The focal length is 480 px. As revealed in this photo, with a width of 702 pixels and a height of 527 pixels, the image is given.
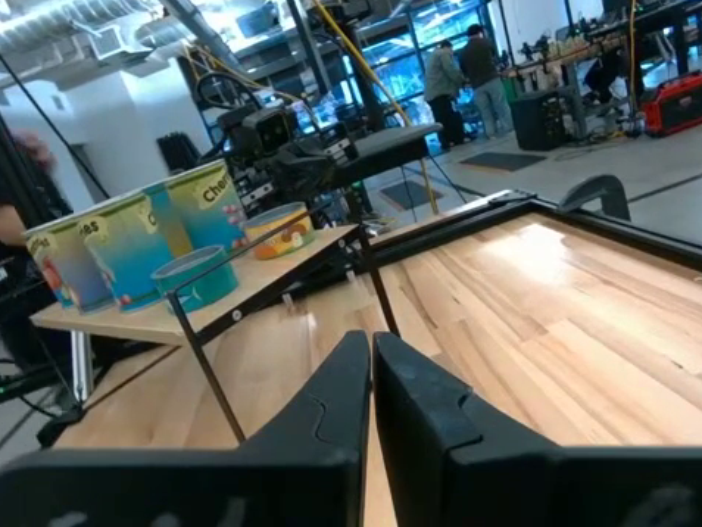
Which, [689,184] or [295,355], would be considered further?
[689,184]

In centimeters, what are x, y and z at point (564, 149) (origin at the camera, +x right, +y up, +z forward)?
(209.8, 112.3, 481.1)

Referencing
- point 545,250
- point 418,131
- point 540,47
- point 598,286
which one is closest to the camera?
point 598,286

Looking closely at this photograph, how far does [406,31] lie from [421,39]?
186 mm

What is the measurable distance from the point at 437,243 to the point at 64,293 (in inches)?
20.98

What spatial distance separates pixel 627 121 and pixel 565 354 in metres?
4.859

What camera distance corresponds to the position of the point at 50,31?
160.79 inches

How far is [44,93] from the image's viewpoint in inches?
195.26

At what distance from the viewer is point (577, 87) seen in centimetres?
473.0

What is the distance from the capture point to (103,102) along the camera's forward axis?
17.074 feet

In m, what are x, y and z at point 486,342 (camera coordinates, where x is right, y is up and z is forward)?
(0.131, -0.077, 0.470)

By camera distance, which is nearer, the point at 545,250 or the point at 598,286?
the point at 598,286

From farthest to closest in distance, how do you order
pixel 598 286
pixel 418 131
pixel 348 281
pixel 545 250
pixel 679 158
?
pixel 679 158, pixel 418 131, pixel 348 281, pixel 545 250, pixel 598 286

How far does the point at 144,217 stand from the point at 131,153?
5.608m

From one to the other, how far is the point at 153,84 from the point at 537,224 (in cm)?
561.9

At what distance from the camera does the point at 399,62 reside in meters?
5.511

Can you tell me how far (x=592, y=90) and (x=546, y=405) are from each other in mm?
5299

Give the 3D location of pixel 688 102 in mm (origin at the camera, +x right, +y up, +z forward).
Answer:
(2744, 1313, 4013)

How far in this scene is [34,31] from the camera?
401.0 centimetres

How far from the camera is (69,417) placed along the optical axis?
0.604 meters

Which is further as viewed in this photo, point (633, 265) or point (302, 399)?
point (633, 265)

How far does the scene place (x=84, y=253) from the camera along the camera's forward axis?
458mm

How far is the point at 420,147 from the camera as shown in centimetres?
112.7
